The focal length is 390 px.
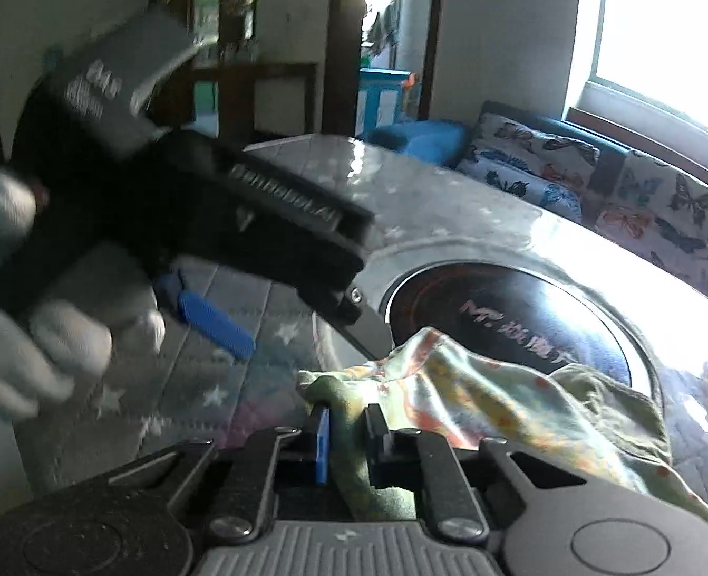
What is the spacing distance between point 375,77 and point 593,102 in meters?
1.890

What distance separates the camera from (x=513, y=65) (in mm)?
1697

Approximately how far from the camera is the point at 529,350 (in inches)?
11.77

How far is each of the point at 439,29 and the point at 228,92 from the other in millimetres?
1835

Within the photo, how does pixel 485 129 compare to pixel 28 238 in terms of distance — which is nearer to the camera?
pixel 28 238

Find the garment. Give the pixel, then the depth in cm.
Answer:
(477,396), 22.7 cm

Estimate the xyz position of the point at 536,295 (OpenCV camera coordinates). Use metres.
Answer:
(0.184, 0.005, 0.366)

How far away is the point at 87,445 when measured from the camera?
186 millimetres

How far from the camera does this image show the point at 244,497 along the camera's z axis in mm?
62

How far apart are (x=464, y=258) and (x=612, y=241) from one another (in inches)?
56.44

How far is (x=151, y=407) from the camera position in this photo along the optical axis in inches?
8.58

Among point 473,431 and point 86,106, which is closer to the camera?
point 86,106

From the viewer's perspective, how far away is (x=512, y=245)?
0.453 metres

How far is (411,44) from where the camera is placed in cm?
361.2

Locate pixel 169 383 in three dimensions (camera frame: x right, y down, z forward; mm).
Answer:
(-124, 62, 236)

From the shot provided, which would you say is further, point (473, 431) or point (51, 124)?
point (473, 431)

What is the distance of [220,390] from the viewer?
0.777ft

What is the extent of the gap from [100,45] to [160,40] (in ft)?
0.080
